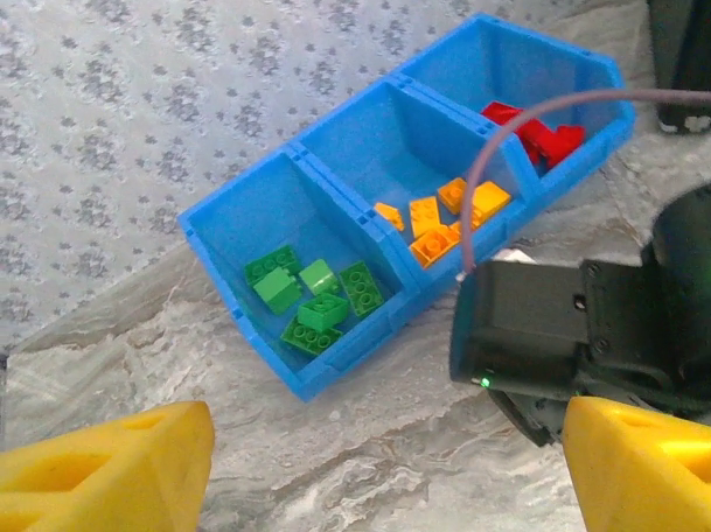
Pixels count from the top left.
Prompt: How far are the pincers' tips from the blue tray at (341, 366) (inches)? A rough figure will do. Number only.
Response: 14

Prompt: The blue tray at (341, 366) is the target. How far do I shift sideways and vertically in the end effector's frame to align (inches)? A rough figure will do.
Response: left 2, down 9

